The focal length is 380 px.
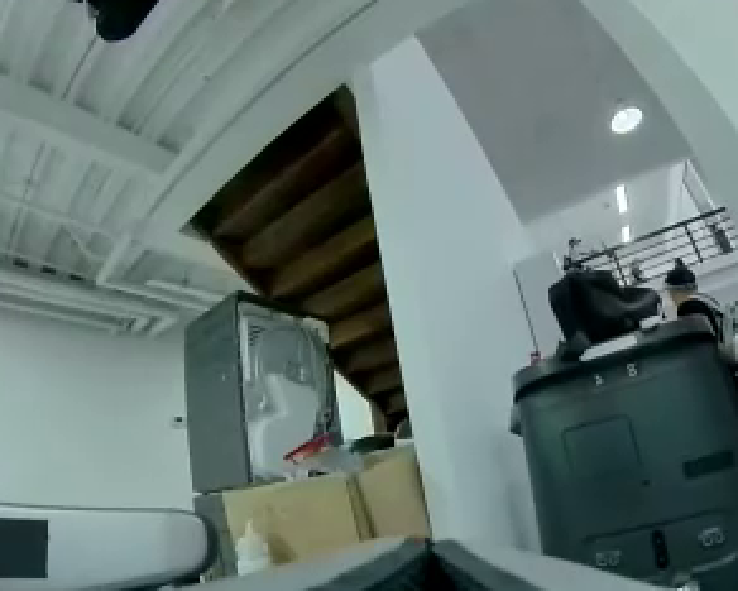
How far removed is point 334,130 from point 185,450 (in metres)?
2.819

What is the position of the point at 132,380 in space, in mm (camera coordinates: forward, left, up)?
(2985, 2020, -659)

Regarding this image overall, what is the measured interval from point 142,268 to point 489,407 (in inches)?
103.38

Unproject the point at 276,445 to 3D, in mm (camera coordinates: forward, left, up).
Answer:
(1494, 393, -610)

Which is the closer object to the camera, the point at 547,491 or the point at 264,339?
the point at 547,491

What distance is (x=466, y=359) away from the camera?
114.9 centimetres

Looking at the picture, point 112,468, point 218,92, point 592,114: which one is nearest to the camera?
point 218,92

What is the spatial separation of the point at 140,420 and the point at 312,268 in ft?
6.512

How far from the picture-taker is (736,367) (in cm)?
66.1

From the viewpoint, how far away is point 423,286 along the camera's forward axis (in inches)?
42.66

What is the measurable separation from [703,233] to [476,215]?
5.622 metres

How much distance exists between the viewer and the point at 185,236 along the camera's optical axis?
2.344 m

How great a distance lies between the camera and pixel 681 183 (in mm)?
5240

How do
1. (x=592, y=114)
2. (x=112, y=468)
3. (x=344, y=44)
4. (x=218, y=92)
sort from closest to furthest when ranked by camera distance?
(x=344, y=44) < (x=218, y=92) < (x=112, y=468) < (x=592, y=114)

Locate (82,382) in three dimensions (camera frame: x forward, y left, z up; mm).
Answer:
(2670, 2291, -613)

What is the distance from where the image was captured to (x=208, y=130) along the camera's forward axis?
5.683 feet

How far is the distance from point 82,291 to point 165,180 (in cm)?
139.6

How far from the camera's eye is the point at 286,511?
0.836m

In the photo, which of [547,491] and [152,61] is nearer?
[547,491]

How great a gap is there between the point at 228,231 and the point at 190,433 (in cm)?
127.5

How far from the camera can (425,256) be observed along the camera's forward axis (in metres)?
1.192

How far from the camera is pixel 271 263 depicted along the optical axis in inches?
102.93
